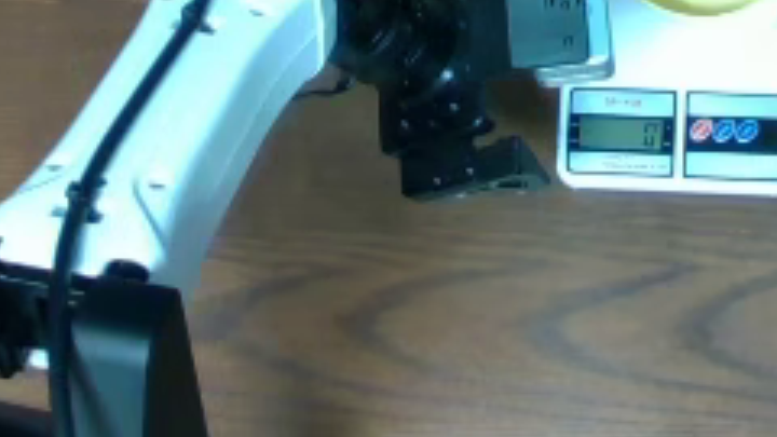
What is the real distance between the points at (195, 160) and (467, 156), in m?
0.26
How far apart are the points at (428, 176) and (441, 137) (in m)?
0.03
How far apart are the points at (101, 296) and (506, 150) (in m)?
0.33
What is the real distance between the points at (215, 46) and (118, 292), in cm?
12.0
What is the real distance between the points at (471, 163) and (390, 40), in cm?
8.5
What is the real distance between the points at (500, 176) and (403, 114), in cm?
6.1
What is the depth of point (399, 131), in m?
0.76
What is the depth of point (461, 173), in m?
0.76
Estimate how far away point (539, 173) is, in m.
0.79
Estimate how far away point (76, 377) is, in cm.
43.8
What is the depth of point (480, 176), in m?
0.76
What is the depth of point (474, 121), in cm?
73.4
